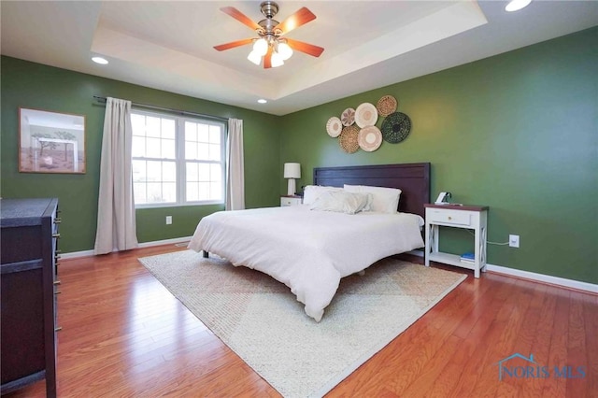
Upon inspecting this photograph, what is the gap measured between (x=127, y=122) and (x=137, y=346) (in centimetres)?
319

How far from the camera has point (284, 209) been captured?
353 centimetres

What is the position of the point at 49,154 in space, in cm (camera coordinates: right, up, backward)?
(-305, 54, -323)

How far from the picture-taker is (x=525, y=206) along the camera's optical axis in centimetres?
276

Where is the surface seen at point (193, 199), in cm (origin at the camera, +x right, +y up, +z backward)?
(-181, -1, -455)

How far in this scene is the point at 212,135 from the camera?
15.4 ft

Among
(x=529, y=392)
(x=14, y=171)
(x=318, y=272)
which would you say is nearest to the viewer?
(x=529, y=392)

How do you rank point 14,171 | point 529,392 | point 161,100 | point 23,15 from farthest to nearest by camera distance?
point 161,100, point 14,171, point 23,15, point 529,392

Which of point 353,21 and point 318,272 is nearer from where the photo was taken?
point 318,272

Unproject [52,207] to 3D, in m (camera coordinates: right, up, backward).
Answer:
(-1.40, -0.05, -1.50)

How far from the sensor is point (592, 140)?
2400 mm

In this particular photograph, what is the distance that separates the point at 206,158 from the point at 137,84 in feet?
4.73

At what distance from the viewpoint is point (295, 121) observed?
5289 mm

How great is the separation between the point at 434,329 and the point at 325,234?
993 mm

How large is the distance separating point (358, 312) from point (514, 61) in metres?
3.07

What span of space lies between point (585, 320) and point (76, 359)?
3.37m

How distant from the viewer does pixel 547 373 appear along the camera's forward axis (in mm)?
1416

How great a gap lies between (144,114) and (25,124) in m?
1.30

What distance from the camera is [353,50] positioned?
3314 mm

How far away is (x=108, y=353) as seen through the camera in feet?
5.10

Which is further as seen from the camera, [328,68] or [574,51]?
[328,68]

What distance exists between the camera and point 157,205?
162 inches

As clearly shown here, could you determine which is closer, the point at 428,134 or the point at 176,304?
the point at 176,304
